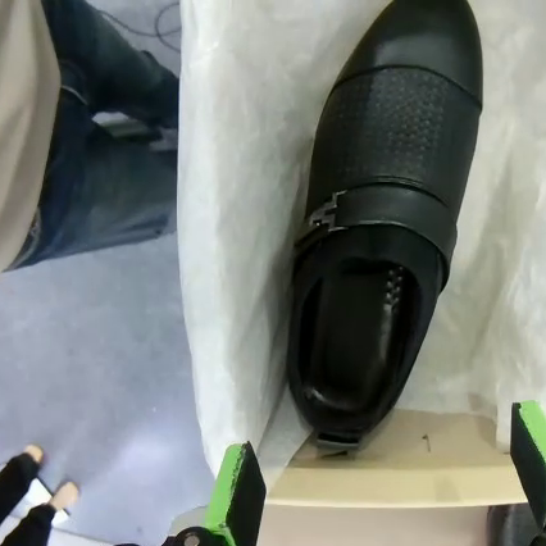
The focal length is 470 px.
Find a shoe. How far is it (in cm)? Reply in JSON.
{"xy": [381, 223], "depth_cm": 20.5}
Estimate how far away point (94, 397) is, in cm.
147.1
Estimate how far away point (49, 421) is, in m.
1.547
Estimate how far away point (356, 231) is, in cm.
20.8
